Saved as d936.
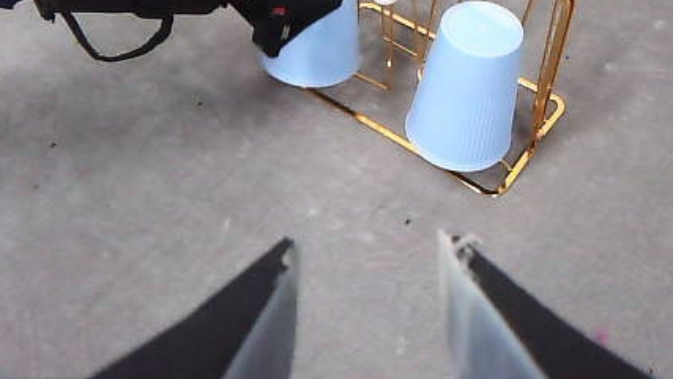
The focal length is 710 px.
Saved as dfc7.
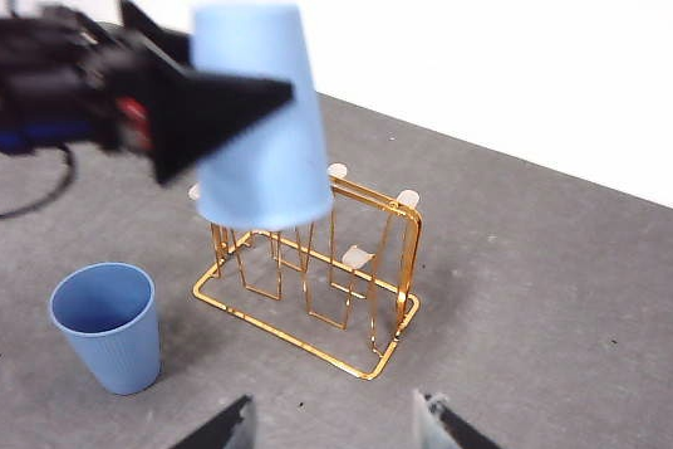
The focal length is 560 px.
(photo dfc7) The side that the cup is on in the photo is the left.
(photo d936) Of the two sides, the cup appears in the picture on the right.
